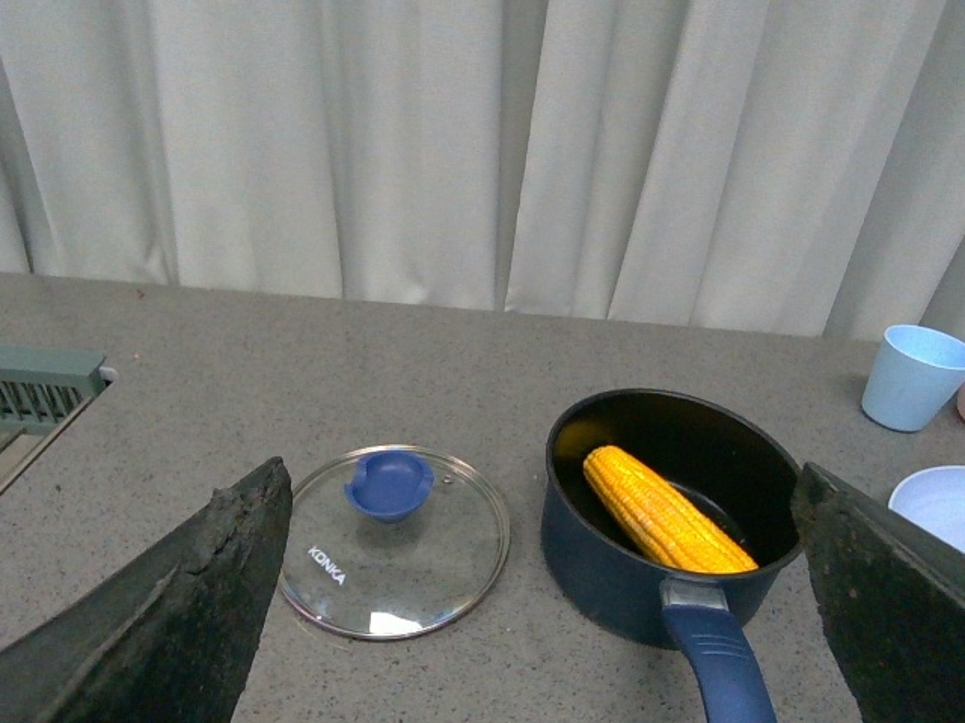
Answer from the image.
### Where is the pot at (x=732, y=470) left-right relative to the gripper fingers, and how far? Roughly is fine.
My estimate is 7in right.

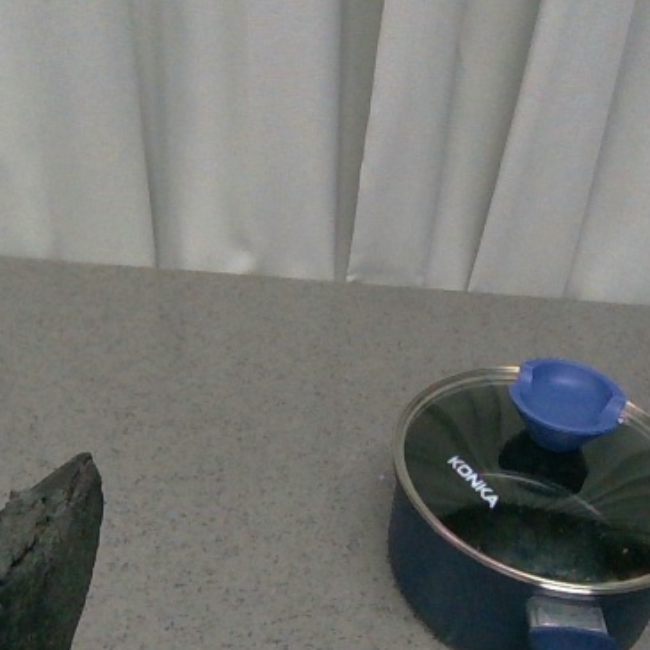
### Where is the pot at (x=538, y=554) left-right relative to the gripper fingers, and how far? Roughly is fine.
My estimate is 4in right.

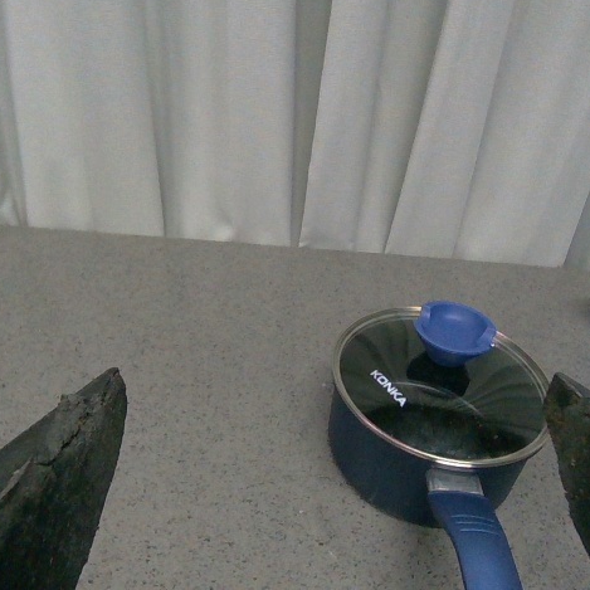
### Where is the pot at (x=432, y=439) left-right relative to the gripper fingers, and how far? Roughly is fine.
My estimate is 3in right.

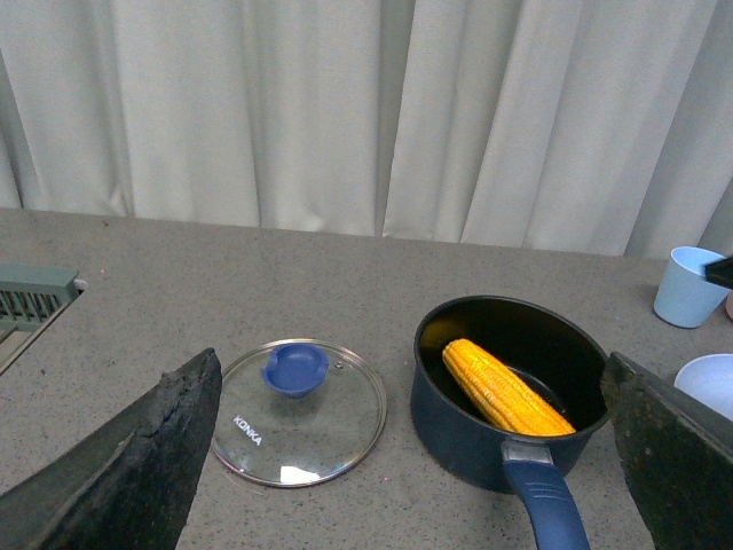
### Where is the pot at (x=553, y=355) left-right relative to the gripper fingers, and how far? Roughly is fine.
My estimate is 7in right.

